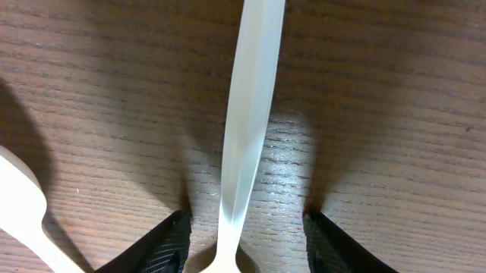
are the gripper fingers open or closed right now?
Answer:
the gripper fingers are open, with a gap between them.
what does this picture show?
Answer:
it's a close-up of a long white utensil-like handle on a brown wood-grain surface, with two dark gripper fingertips near the bottom and another white object at the left edge.
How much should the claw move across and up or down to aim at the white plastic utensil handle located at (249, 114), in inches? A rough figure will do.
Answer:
Right 0 inches / up 2 inches
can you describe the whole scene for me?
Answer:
a brown wood-grain surface fills the view, with a slim white handle running from the top down toward the bottom. two black gripper fingertips poke in from below, one on each side of it. part of another white, utensil-like piece shows at the lower left, and soft shadows fall across the surface.
